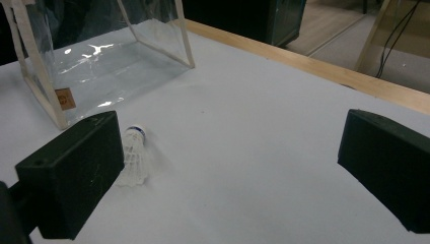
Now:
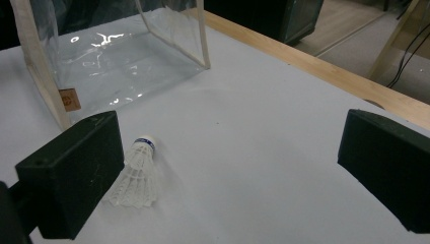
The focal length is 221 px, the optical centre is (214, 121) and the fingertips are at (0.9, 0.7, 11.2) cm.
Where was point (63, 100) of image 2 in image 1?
[59, 99]
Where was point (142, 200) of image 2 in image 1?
[135, 180]
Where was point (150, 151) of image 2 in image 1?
[141, 137]
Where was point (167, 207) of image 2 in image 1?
[158, 184]
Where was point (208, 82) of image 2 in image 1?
[193, 79]
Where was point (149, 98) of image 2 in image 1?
[139, 96]
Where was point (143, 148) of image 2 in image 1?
[134, 134]
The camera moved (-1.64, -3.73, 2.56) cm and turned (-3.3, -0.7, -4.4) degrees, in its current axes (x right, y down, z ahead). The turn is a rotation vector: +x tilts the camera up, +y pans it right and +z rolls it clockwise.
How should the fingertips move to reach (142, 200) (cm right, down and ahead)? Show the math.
Match in image 1: (135, 180)
Lens distortion: small
Without the rotation = (135, 180) rotated by (3.3, 0.7, 4.4) degrees = (135, 160)
Parallax in y = 160 - 200 = -40 px
Pixels from centre = 160 - 121 = 39 px
Depth = (focal length × move down - pixels from centre × move ahead) / parallax = (221 × (-3.73) - 39 × 2.56) / (-40) = (-824.33 - 99.84) / (-40) = -924.17 / (-40) = 23.1 cm
Right of the camera = (x - centre x) × depth / focal length = (142 - 214) × 23.1 / 221 = -7.5 cm
Down from the camera = (y - centre y) × depth / focal length = (200 - 121) × 23.1 / 221 = 8.3 cm
From the fingertips = (right, down, depth) - fingertips = (-7.5, 8.3, 23.1) - (0.9, 0.7, 11.2) = (-8.4, 7.6, 11.9) cm
Is that point where the fingertips would close? no
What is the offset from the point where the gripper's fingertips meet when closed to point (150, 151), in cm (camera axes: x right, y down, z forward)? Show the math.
Match in image 1: (141, 137)
Lens distortion: small
Without the rotation = (141, 137) rotated by (3.3, 0.7, 4.4) degrees = (144, 119)
Parallax in y = 119 - 151 = -32 px
Pixels from centre = 119 - 121 = -2 px
Depth = (focal length × move down - pixels from centre × move ahead) / parallax = (221 × (-3.73) - (-2) × 2.56) / (-32) = (-824.33 - (-5.12)) / (-32) = -819.21 / (-32) = 25.6 cm
Right of the camera = (x - centre x) × depth / focal length = (150 - 214) × 25.6 / 221 = -7.4 cm
Down from the camera = (y - centre y) × depth / focal length = (151 - 121) × 25.6 / 221 = 3.5 cm
From the fingertips = (right, down, depth) - fingertips = (-7.4, 3.5, 25.6) - (0.9, 0.7, 11.2) = (-8.3, 2.8, 14.4) cm
Is that point where the fingertips would close? no
